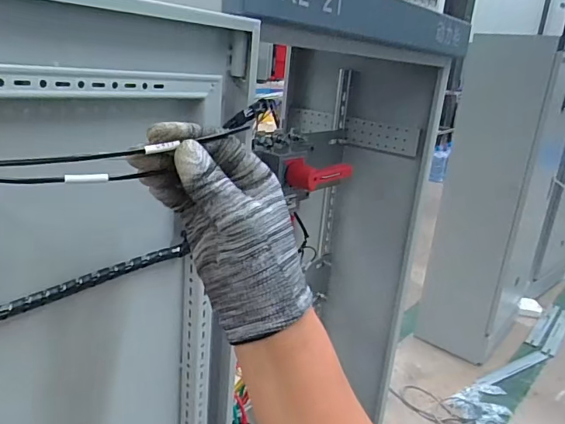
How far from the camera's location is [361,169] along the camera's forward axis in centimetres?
99.6

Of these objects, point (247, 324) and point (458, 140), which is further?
point (458, 140)

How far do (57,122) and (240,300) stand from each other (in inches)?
7.57

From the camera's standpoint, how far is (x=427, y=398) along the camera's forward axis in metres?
2.100

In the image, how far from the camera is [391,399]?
2.101 metres

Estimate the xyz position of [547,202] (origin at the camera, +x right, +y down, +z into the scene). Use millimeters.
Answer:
(1336, -50, 2301)

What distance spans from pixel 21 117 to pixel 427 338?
9.029 feet

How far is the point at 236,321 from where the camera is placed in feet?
0.908

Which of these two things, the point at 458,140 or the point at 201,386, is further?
the point at 458,140

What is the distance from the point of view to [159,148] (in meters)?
0.261

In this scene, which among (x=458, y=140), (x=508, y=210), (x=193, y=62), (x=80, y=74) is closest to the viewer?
(x=80, y=74)

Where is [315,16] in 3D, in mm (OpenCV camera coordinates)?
(35, -209, 482)

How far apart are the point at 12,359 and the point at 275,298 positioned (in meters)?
0.224

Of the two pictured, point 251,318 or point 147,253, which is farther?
point 147,253

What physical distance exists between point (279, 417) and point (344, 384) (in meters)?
0.045

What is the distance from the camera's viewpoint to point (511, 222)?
202.0cm

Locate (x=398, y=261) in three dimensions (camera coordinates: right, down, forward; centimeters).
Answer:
(24.6, 10.4, 96.6)

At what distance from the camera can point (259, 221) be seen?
0.850 feet

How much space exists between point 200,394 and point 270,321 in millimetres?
281

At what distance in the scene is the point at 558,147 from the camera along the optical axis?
83.26 inches

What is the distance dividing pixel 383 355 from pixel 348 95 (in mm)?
578

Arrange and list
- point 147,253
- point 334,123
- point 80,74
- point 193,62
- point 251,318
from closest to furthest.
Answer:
point 251,318
point 80,74
point 147,253
point 193,62
point 334,123

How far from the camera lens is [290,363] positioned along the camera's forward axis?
273 mm
